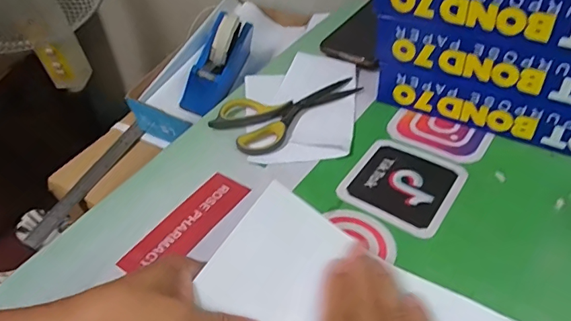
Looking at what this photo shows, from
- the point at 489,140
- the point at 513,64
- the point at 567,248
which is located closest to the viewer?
the point at 567,248

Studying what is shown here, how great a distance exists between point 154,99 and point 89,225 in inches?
13.14

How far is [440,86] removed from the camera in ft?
1.524

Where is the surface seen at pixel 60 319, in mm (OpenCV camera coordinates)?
(-126, 90, 263)

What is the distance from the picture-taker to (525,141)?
45.1 cm

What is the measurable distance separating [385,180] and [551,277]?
15.3 centimetres

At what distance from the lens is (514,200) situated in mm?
408

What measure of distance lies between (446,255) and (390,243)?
46 millimetres

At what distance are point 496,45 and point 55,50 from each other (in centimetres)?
85.7

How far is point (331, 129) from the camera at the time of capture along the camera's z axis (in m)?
0.484

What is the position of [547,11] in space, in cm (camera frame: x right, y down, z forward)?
(20.8, -11.9, 36.8)

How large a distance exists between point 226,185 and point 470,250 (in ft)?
0.723

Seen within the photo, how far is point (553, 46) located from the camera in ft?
1.253

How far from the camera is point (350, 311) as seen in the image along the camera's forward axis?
29.7 centimetres

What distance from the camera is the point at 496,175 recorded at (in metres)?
0.429

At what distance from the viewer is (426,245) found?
38.3 centimetres

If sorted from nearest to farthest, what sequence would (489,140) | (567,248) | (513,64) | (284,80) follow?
1. (567,248)
2. (513,64)
3. (489,140)
4. (284,80)

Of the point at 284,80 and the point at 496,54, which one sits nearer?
the point at 496,54

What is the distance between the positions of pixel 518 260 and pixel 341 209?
0.147 m

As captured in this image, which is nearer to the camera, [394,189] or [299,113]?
[394,189]

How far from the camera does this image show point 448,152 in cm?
45.7

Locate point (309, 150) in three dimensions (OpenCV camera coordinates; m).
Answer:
(0.024, -0.010, 0.466)

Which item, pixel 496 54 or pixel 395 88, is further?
pixel 395 88
